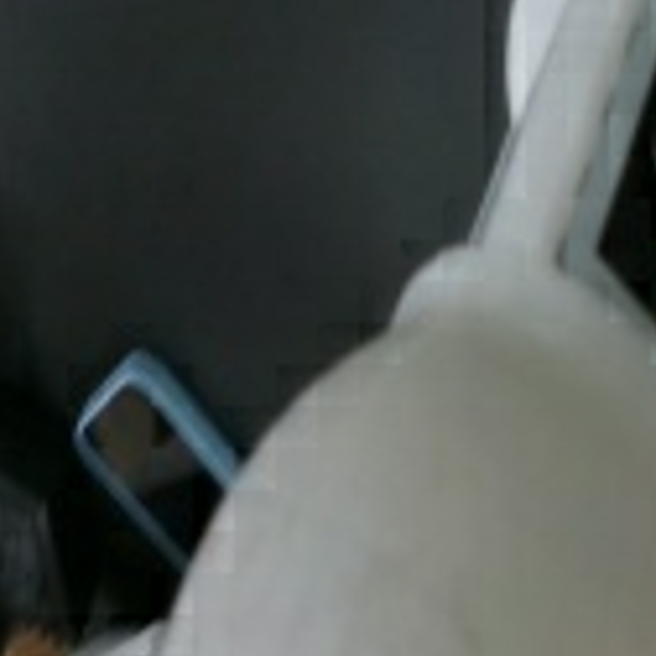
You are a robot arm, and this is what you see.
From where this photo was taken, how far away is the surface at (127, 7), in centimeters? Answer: Approximately 29.7 cm.
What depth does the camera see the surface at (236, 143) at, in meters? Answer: Around 0.309 m.
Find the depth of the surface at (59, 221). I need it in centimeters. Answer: It's about 37.2 cm away.
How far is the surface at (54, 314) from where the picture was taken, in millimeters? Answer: Maybe 410 mm.
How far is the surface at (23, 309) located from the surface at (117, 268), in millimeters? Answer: About 70 mm.
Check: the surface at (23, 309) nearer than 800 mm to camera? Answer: yes
